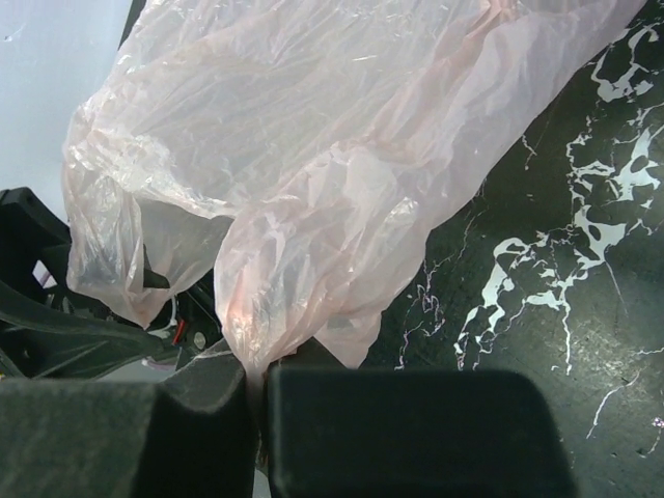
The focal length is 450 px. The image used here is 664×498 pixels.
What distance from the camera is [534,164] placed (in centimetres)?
29.6

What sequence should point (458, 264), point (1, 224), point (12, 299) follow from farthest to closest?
point (458, 264), point (1, 224), point (12, 299)

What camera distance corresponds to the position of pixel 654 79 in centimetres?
25.8

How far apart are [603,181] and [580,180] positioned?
0.038 feet

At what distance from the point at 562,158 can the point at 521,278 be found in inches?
3.11

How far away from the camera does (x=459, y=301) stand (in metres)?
0.330

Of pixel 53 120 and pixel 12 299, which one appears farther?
pixel 53 120

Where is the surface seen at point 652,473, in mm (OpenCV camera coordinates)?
(181, 128, 268)

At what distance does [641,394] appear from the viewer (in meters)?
0.268

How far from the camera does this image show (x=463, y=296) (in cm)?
32.9

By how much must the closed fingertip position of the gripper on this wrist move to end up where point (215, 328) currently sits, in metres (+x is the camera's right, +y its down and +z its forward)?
(-0.113, 0.071, 0.352)

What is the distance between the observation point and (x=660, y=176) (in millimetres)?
259

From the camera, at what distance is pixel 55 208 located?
69.1cm

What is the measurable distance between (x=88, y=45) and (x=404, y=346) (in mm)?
590

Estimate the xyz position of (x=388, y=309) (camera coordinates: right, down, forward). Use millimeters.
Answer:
(44, 49, 366)

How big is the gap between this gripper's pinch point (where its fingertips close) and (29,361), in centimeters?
18.9

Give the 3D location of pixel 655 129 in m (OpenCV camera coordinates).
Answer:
(0.176, -0.065, 0.259)

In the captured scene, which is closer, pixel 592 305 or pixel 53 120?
pixel 592 305

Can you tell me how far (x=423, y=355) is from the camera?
349 mm

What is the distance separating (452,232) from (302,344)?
0.252 meters

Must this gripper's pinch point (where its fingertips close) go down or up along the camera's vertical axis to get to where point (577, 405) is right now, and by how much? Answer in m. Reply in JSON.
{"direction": "down", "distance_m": 0.077}

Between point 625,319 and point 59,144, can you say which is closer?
point 625,319

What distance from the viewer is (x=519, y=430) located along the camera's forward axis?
0.107ft

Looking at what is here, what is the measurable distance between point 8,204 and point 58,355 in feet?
0.321

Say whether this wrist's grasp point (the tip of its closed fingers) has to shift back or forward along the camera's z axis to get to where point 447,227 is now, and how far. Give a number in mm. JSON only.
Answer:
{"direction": "forward", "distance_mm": 186}

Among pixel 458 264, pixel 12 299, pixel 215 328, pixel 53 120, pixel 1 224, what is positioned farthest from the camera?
pixel 53 120
